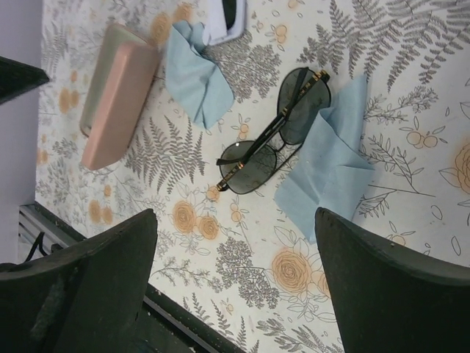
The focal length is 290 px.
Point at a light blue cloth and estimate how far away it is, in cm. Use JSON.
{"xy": [330, 176], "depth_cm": 23.5}
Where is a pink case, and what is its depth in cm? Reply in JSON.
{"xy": [136, 59], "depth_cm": 33.6}
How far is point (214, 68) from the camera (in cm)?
30.7
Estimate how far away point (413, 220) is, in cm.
20.8
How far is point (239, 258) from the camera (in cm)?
30.4
